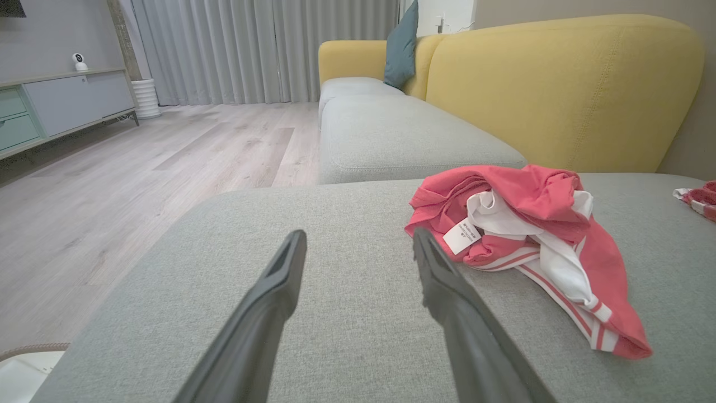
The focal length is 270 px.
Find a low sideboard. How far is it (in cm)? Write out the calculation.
Location: (55, 106)
Opposite edges: (58, 74), (68, 133)
Apparent size = √((68 − 58)² + (133 − 74)²) = 60 px
True size ≈ 38.2 cm
Depth = focal length × true size ÷ apparent size = 270 × 38.2 ÷ 60 = 171.9 cm
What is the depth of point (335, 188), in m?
0.485
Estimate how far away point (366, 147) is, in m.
0.730
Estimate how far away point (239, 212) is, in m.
0.410
